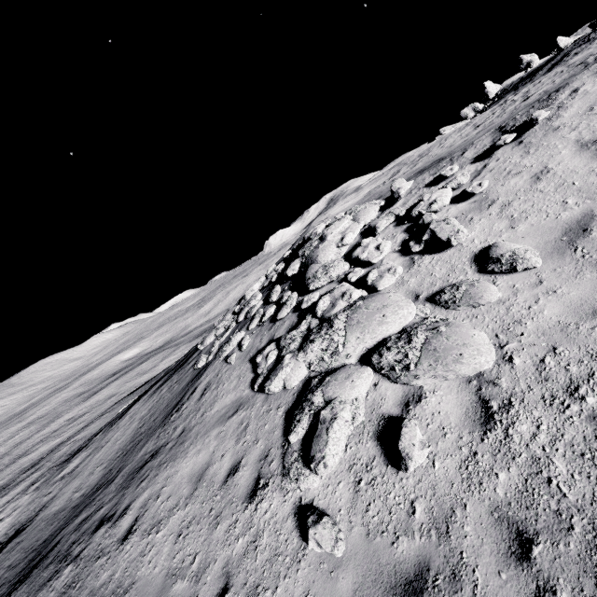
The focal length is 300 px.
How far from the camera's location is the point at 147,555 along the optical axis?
6102mm

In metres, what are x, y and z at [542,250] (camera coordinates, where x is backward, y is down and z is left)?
(-5.18, -0.83, -4.24)

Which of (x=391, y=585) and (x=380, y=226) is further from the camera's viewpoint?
(x=380, y=226)

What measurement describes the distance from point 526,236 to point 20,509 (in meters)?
27.6

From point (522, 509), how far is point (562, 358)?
1919 millimetres

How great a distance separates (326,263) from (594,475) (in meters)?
7.81

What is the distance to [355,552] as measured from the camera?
372cm

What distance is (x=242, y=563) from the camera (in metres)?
4.60

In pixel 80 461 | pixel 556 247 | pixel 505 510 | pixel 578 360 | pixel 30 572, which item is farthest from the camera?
pixel 80 461

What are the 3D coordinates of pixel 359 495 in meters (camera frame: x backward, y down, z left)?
(-4.21, 2.79, -0.86)

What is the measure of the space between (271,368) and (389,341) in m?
3.64

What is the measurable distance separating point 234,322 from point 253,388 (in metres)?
7.31

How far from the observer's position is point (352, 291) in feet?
24.7

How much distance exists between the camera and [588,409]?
3.29 meters

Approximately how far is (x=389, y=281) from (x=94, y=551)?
32.3ft

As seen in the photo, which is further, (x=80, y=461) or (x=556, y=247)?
(x=80, y=461)

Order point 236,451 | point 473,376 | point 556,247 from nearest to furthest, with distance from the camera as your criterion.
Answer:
point 473,376 → point 556,247 → point 236,451

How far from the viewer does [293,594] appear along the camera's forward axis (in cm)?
379

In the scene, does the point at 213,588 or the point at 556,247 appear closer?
the point at 213,588

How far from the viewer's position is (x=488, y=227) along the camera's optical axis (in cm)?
655

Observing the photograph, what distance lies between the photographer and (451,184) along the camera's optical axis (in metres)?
8.52

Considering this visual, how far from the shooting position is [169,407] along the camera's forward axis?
1305 cm

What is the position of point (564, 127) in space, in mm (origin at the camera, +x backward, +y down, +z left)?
(-7477, -4287, -6670)
